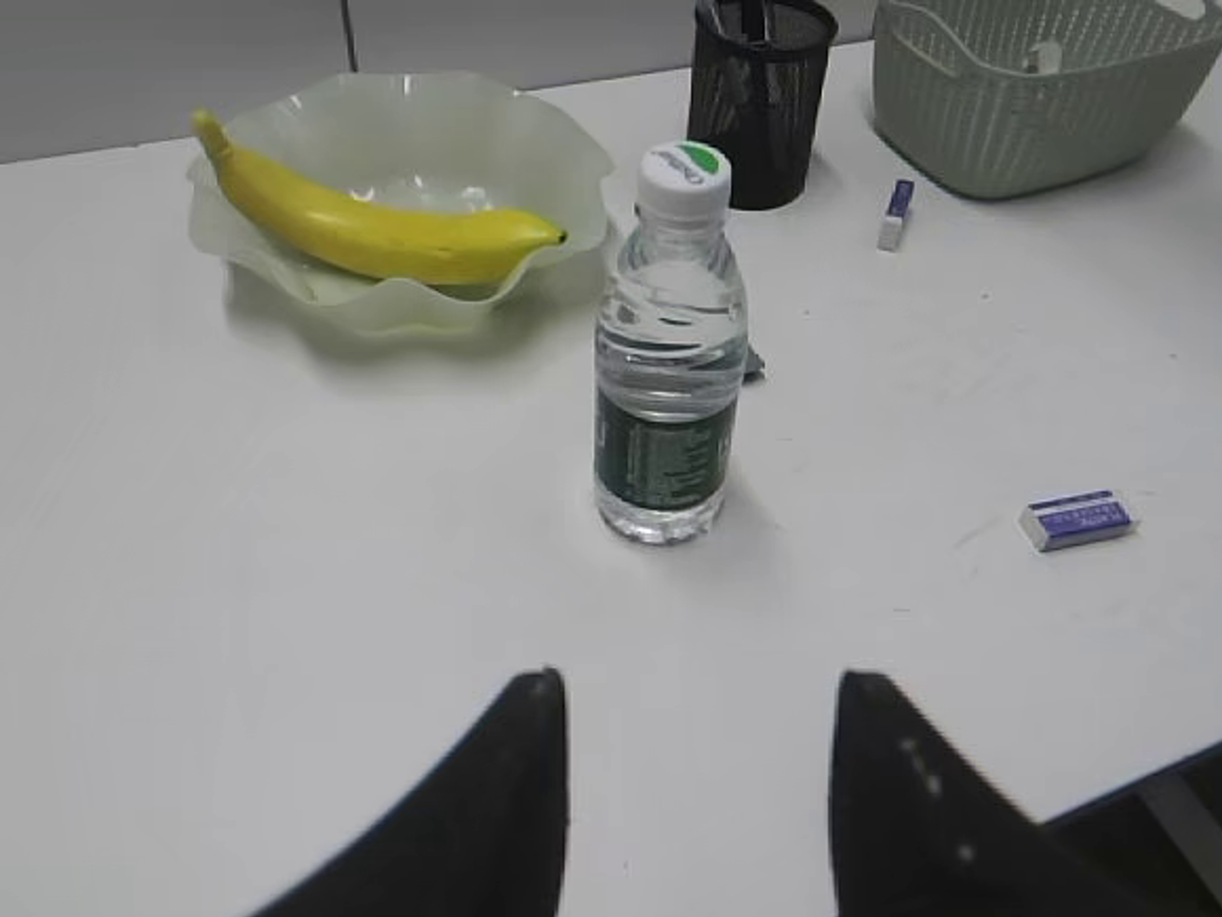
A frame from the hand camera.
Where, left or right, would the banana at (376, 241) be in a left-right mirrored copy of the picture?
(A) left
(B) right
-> (B) right
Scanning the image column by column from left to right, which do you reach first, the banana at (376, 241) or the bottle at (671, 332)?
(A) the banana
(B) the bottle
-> (A) the banana
